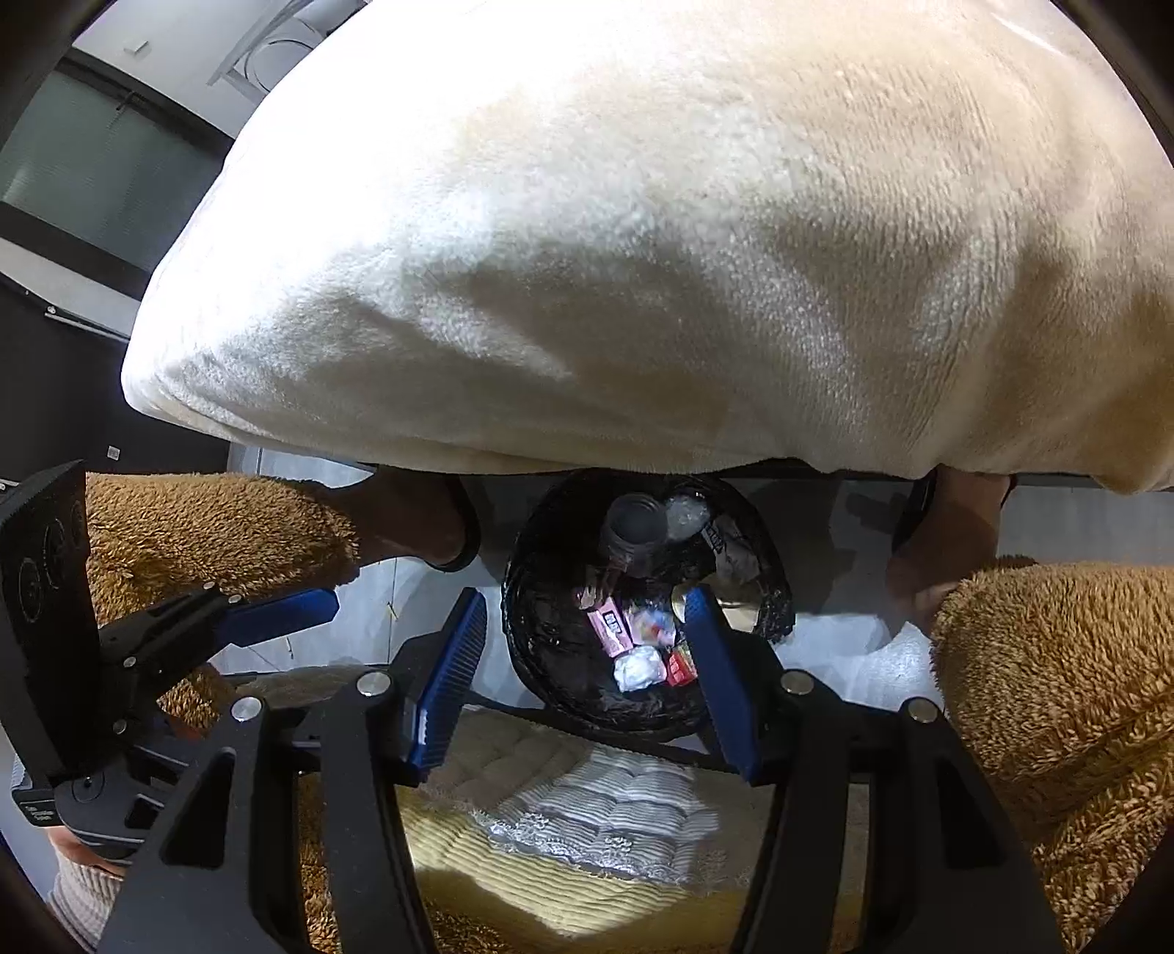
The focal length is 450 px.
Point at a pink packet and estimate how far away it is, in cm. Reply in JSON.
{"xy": [605, 617], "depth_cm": 48.3}
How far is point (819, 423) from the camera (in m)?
0.118
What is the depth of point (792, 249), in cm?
6.7
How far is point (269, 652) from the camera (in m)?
0.808
